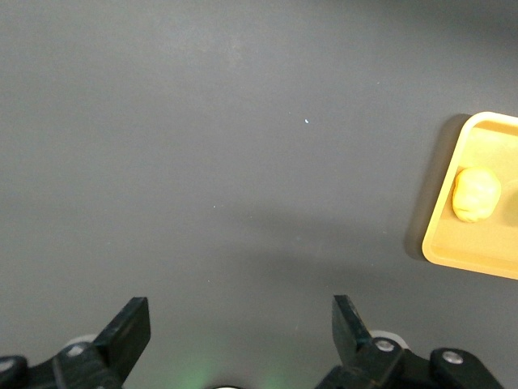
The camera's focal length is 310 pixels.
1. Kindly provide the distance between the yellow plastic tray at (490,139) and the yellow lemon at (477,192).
roughly 0.100 m
